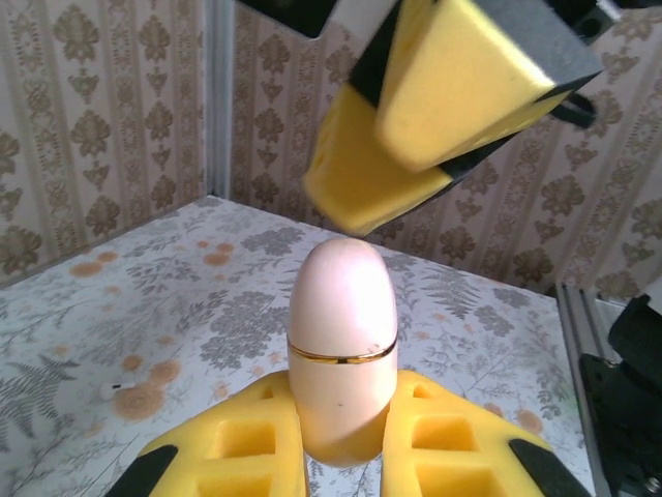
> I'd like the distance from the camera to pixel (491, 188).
It's about 71.2 centimetres away.
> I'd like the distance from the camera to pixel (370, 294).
It's about 7.4 centimetres away.
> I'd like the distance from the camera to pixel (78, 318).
It's about 48.3 centimetres away.
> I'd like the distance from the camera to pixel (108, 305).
It's about 50.9 centimetres away.
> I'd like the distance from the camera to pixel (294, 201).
It's about 87.8 centimetres away.
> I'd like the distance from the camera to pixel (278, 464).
It's about 5.8 centimetres away.
